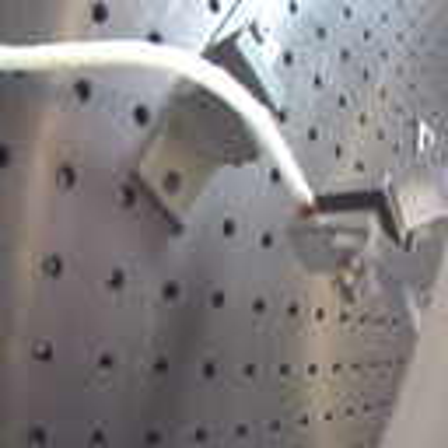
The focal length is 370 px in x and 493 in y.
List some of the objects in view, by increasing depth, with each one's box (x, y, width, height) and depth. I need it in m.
metal bracket: [136, 10, 151, 218], 0.151 m
metal bracket: [413, 119, 21, 35], 0.291 m

